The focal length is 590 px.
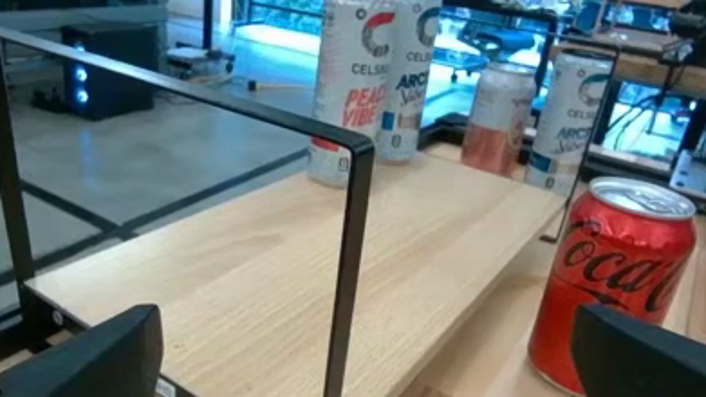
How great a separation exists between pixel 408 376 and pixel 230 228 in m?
0.18

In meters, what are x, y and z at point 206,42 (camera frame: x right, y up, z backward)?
(-0.945, 1.002, -3.759)

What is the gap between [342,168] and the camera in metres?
0.50

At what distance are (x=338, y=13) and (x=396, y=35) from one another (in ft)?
0.24

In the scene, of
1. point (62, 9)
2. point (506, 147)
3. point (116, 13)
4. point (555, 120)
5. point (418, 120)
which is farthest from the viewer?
point (116, 13)

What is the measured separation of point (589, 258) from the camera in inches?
13.09

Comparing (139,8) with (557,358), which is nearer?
(557,358)

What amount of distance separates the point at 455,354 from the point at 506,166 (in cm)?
36.9

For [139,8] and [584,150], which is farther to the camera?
[139,8]

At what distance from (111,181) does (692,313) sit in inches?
92.14

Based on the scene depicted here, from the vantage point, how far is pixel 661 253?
319mm

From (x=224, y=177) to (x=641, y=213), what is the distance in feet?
7.97

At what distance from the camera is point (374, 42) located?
1.527 ft

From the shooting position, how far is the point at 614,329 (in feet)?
0.32

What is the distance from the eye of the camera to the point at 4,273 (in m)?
1.70

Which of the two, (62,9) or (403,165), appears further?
(62,9)

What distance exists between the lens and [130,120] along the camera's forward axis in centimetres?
321.6

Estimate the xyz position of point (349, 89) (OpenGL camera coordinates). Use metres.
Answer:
(-0.004, 0.086, -0.469)

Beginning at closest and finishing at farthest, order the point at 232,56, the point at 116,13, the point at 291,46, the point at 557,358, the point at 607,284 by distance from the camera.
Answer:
the point at 607,284, the point at 557,358, the point at 116,13, the point at 232,56, the point at 291,46

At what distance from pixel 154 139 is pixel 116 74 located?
2917 mm

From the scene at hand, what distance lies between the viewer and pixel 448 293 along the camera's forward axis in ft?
1.21

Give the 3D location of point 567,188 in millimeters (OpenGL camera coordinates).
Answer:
(238, 10, -670)

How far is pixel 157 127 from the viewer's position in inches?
125.26
